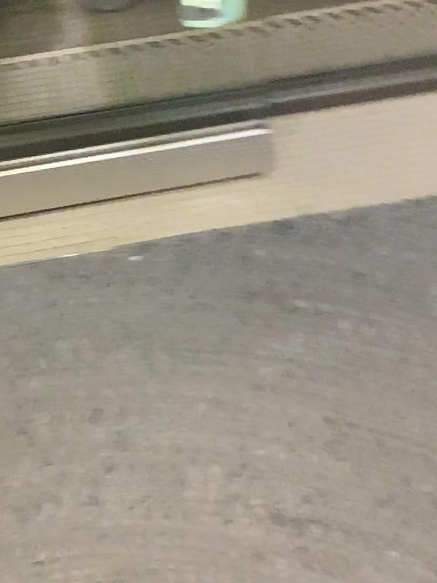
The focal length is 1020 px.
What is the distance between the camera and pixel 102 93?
2.06 m

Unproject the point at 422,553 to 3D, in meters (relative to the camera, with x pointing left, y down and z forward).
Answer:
(-0.27, 0.34, 1.42)

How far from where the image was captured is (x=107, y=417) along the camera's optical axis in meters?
1.55

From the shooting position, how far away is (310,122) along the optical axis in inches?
75.8

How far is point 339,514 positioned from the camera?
4.77 ft

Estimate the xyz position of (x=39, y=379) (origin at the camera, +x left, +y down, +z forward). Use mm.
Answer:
(276, 135, 1586)

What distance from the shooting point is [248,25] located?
220 cm

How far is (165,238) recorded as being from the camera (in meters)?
1.77

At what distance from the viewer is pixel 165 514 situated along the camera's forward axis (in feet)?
4.76

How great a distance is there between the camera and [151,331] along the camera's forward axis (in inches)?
64.8

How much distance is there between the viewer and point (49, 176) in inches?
69.0
